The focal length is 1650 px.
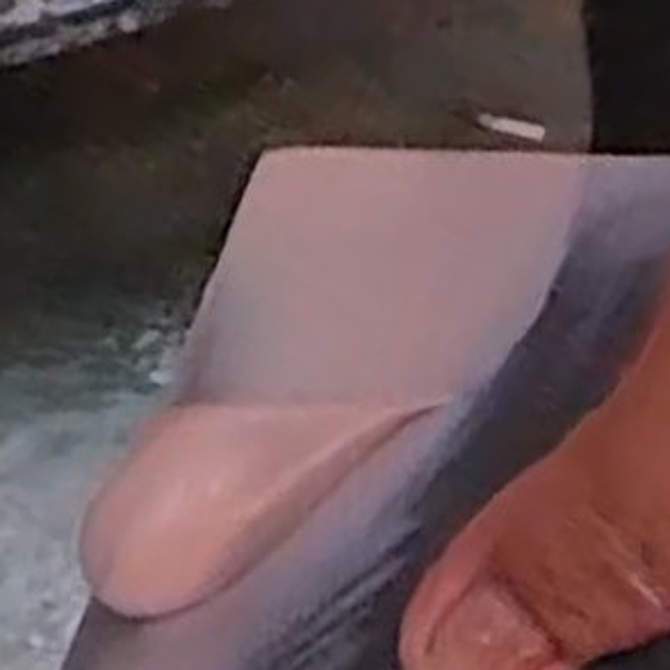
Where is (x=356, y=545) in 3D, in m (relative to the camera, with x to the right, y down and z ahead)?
(0.003, 0.028, 0.215)

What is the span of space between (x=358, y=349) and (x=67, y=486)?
59.2cm

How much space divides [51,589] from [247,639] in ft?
1.86

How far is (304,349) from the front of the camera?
0.24 metres

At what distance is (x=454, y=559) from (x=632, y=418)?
1.18 inches

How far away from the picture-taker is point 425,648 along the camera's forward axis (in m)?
0.19

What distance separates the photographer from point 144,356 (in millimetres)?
892

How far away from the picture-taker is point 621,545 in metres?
0.17

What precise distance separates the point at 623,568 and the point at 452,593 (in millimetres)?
22

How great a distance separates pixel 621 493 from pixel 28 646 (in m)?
0.60

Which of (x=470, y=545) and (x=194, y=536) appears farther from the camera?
(x=194, y=536)

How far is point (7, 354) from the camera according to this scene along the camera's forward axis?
0.92 metres

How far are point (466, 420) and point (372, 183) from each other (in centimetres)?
4.7

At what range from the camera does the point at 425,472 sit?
21.7 cm

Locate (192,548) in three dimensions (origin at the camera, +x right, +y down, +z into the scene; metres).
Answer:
(-0.019, 0.028, 0.217)

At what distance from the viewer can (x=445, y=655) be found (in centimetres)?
18.5

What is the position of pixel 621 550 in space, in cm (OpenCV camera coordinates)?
(3.0, 2.2, 17.1)

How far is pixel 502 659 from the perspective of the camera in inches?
7.24

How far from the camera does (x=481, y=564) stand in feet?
0.60
